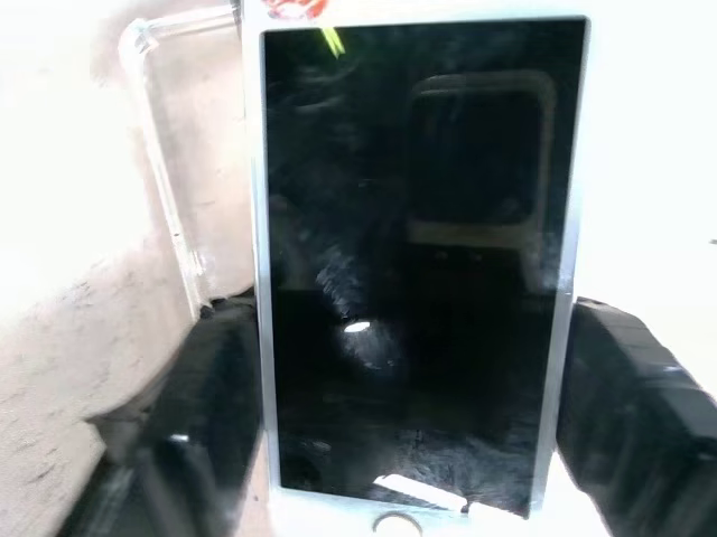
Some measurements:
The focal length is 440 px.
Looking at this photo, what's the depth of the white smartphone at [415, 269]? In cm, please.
The depth is 7.5 centimeters.
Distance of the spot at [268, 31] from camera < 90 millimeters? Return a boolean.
true
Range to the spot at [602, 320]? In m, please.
0.070 meters, roughly.
